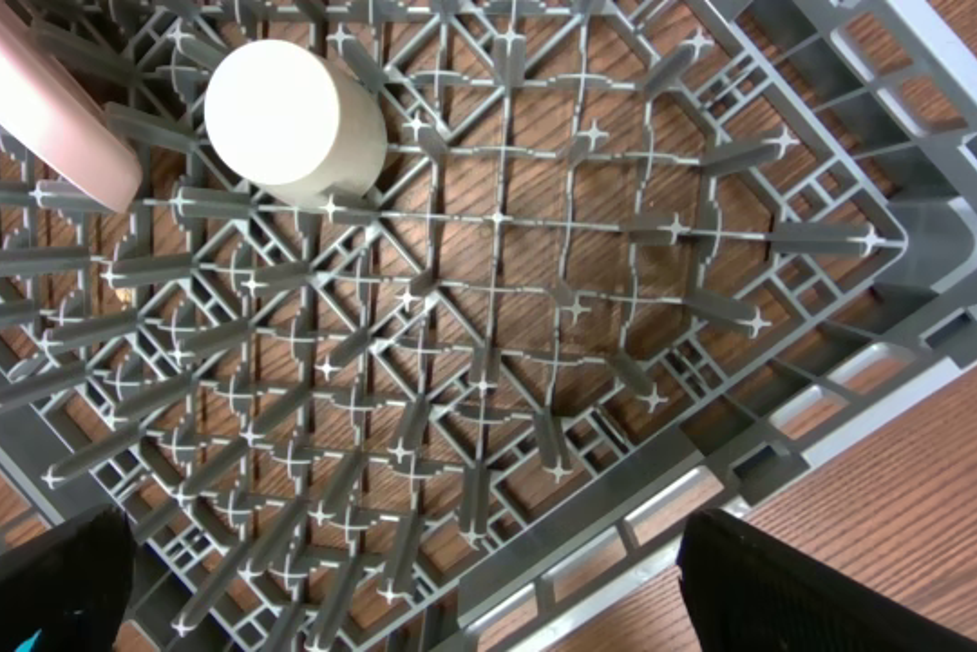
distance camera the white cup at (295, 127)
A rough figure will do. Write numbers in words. Two hundred thirty-nine millimetres.
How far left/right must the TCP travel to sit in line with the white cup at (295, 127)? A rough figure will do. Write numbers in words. Left: forty-six millimetres.
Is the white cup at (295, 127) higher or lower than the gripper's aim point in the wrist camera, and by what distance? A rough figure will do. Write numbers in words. Up: forty-five millimetres.
